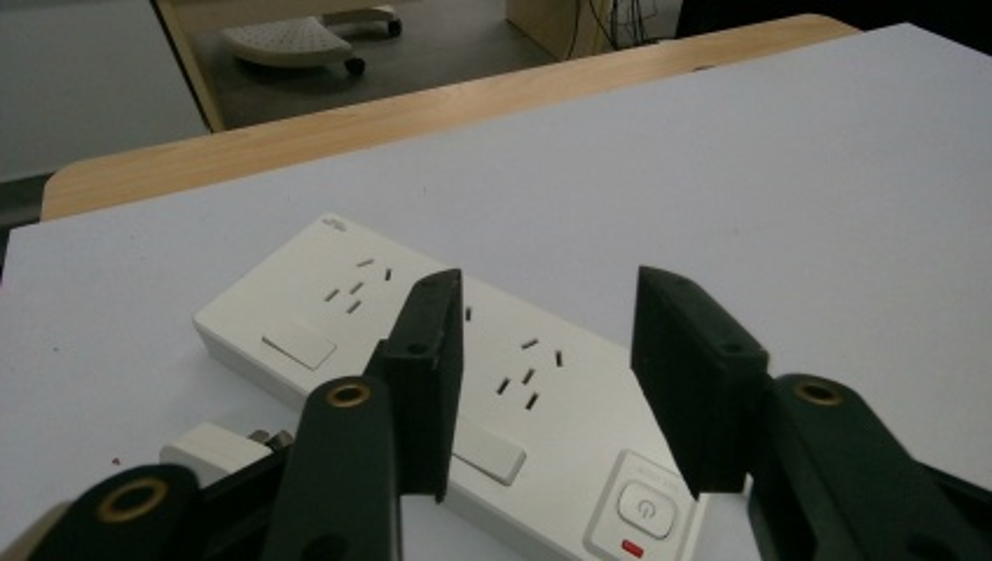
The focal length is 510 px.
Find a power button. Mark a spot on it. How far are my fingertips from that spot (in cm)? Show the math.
Where the fingertips would meet: pixel (539, 314), depth ≈ 11.4 cm
Power button: pixel (646, 508), depth ≈ 16.8 cm
Forward = object depth − fingertip depth = 16.8 − 11.4 = 5.4 cm
Right of the fingertips ≈ 4.0 cm
Down from the fingertips ≈ 6.8 cm
Straight-line distance = √(forward² + right² + down²) = √(5.4² + 4.0² + 6.8²) = 9.6 cm
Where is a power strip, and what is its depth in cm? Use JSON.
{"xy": [567, 482], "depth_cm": 17.5}
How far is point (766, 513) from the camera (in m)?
0.067
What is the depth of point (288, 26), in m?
1.649
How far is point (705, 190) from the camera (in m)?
0.332
